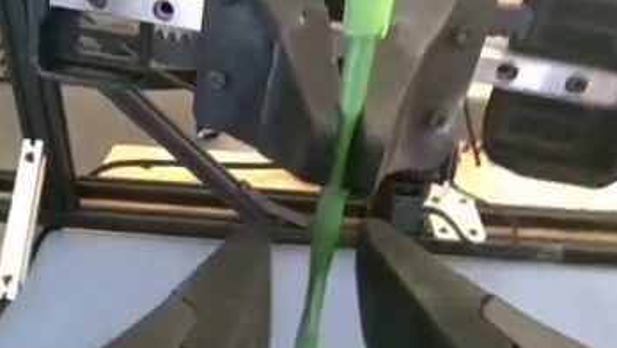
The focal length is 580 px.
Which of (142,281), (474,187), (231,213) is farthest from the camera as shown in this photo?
(474,187)

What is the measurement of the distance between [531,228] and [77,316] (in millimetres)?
466

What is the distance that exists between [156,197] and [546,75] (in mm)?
527

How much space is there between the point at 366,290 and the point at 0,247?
22.38 inches

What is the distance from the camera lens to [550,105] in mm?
179

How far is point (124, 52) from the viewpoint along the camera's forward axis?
17.7cm

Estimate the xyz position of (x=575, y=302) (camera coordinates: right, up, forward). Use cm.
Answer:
(24.4, -11.8, 55.4)

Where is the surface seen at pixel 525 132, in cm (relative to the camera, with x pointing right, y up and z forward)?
(6.6, 1.3, 18.1)

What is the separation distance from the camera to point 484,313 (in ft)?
0.236

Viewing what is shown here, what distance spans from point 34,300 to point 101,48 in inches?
16.25

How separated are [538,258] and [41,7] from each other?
0.550m

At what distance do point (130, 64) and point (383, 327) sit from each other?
4.92 inches

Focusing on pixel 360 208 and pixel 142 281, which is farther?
pixel 360 208

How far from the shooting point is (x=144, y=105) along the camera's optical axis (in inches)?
20.74

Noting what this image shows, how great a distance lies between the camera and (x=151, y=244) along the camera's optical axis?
588 mm

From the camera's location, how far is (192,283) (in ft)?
0.256

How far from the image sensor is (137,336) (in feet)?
0.210

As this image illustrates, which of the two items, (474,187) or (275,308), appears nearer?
(275,308)

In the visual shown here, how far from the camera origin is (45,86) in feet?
1.703

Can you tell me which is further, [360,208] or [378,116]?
[360,208]

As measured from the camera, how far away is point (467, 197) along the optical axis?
648 millimetres

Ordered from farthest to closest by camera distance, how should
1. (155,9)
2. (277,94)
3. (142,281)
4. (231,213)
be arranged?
(231,213) → (142,281) → (155,9) → (277,94)

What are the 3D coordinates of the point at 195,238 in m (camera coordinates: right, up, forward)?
(-0.119, -0.068, 0.601)
